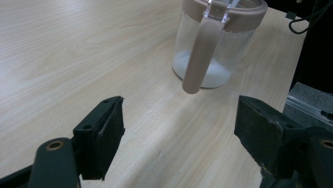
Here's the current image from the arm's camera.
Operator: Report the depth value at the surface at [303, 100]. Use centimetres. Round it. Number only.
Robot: 102
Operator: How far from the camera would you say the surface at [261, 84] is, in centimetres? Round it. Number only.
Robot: 23
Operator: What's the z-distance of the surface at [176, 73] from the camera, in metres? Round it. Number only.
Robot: 0.22
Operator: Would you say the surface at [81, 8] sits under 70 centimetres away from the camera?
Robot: yes
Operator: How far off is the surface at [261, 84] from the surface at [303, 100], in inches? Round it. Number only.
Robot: 41
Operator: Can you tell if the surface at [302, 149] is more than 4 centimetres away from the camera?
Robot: yes
